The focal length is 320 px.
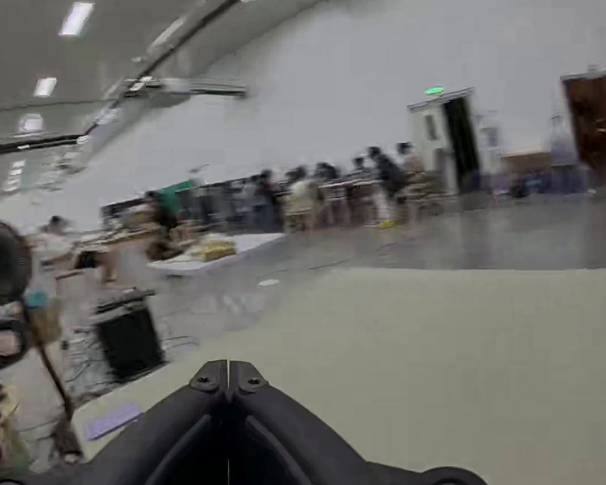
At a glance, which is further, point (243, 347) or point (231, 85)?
point (231, 85)

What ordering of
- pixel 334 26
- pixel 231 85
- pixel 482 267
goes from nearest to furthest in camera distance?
1. pixel 482 267
2. pixel 334 26
3. pixel 231 85

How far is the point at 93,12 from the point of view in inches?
155.97

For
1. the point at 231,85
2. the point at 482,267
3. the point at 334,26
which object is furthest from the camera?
the point at 231,85

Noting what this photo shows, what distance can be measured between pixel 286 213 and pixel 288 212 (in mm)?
76

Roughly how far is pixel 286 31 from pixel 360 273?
27.333ft

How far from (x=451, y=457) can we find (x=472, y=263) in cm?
260.2

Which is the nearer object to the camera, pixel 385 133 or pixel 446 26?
pixel 446 26

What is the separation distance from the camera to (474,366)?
733mm

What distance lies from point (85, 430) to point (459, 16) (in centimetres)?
801.5

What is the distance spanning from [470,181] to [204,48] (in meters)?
7.779

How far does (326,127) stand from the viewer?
25.995 feet

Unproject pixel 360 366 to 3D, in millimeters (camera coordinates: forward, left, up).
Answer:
(865, -172, -347)

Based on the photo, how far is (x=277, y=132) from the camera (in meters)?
8.801

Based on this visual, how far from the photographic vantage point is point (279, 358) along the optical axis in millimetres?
979

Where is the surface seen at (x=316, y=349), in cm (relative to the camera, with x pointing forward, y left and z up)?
(99.8, -5.3, -34.0)

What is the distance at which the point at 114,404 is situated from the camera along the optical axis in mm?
773

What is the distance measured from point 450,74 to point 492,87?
0.940 meters

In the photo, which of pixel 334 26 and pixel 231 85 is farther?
pixel 231 85

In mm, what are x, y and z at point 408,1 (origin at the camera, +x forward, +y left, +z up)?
(5623, -2693, 5174)

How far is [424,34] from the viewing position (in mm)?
5777

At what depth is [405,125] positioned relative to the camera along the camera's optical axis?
6798 mm

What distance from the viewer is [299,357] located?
96.8 cm
